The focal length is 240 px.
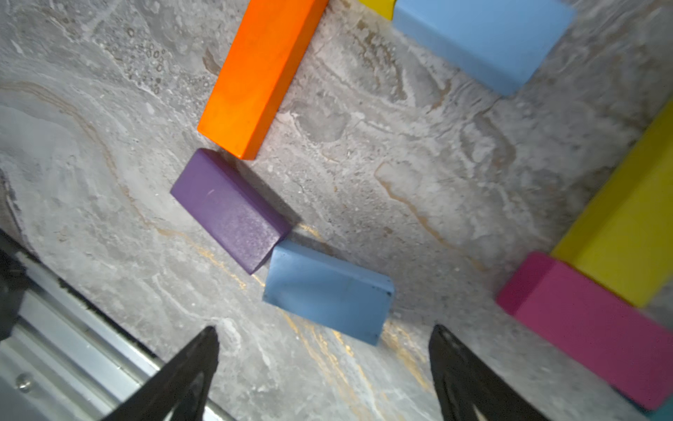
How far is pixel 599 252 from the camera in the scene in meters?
0.091

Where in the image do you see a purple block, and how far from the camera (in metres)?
(229, 209), 0.119 metres

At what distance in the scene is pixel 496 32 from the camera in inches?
3.60

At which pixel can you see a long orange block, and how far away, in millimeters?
(260, 76), 112 millimeters

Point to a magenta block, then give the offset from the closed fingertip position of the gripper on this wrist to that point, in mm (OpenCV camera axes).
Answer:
[590, 328], offset (105, -5, -2)

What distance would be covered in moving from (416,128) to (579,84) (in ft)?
0.221

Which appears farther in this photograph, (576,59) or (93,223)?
(93,223)

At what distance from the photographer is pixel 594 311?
0.093m

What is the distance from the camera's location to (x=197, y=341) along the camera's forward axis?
83 mm

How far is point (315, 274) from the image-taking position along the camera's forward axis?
11.4 centimetres

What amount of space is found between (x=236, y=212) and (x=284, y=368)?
3.53 inches

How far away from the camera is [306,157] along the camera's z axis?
125 mm

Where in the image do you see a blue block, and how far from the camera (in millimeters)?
[328, 291], 113 millimeters

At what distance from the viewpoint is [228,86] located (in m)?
0.115

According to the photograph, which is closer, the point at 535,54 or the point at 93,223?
the point at 535,54

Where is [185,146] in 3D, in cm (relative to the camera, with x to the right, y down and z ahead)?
(-8.1, -3.2, 13.7)

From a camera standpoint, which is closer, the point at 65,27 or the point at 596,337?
the point at 596,337

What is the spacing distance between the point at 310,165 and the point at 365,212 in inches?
1.45

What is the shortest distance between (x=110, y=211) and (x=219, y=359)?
0.112 meters

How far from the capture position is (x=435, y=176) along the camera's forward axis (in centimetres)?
11.5

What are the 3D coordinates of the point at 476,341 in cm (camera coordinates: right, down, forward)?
(7.5, 6.3, 11.8)
